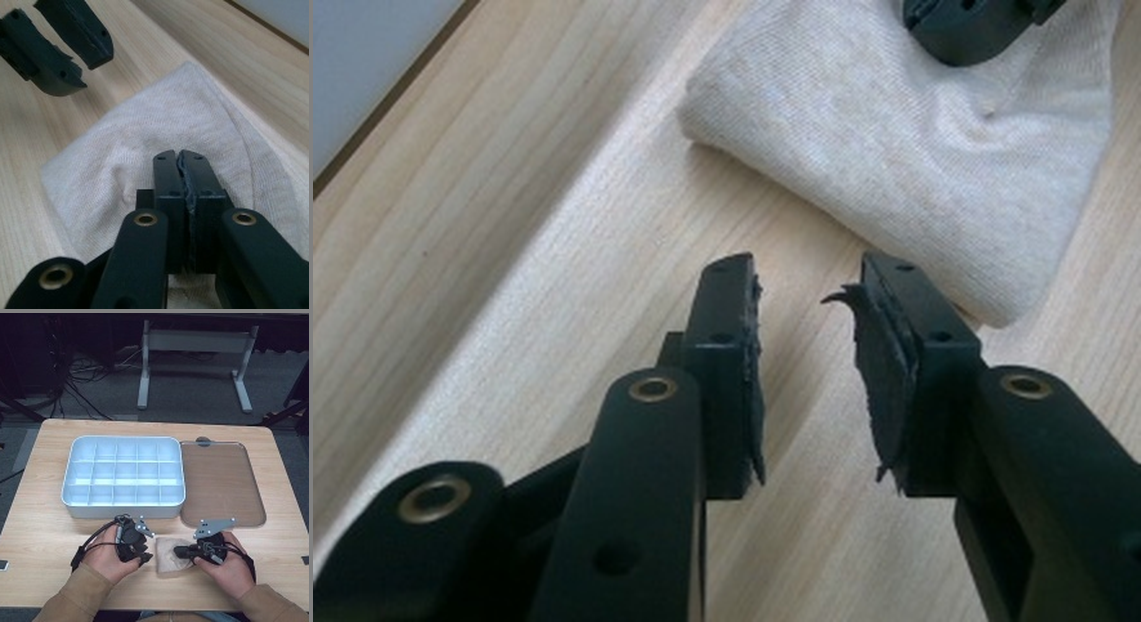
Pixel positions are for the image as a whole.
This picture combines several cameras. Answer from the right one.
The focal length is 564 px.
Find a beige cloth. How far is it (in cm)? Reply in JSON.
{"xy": [919, 144], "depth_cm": 11.9}
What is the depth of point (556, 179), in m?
0.130
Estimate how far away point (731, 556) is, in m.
0.120
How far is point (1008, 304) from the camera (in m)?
0.125
